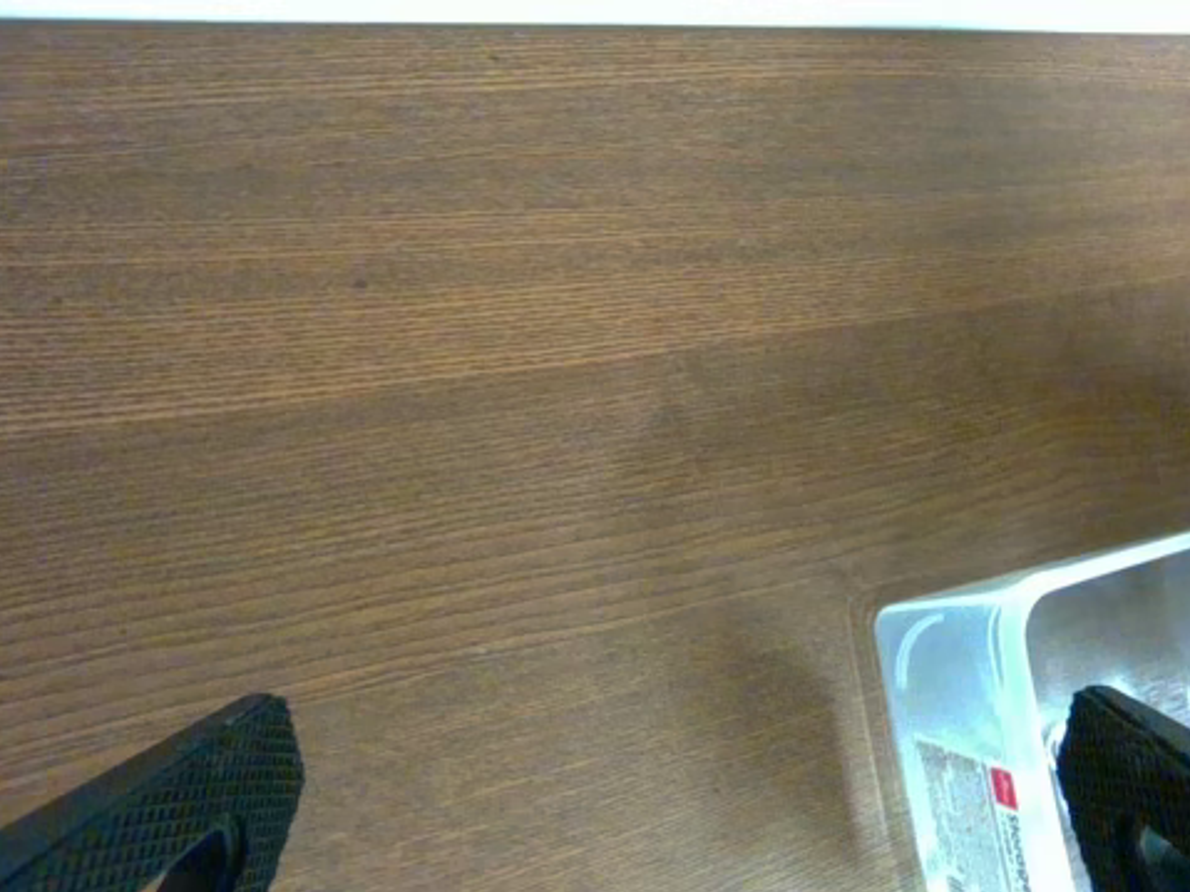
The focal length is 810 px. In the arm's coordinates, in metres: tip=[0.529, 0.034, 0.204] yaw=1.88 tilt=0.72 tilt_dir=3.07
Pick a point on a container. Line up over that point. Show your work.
Container: pixel (1181, 672)
Spot straight below the gripper: (505, 651)
Offset right in the picture: about 0.325 m
Offset up in the picture: about -0.014 m
Picture right, in the arm's axes = (cos(yaw), sin(yaw)) = (cos(1.88), sin(1.88)) = (-0.304, 0.953)
Picture up, in the arm's axes = (-sin(yaw), cos(yaw)) = (-0.953, -0.304)
Move = offset right * picture right + offset up * picture up = 0.325 * (-0.304, 0.953) + (-0.014) * (-0.953, -0.304) = (-0.085, 0.314) m
Target = tip + move = (0.529, 0.034) + (-0.085, 0.314) = (0.444, 0.348) m
Length of the move = sqrt((-0.085)^2 + 0.314^2) = 0.325 m
Lined up already (within 0.02 m)? 0.325 >= 0.02, so no
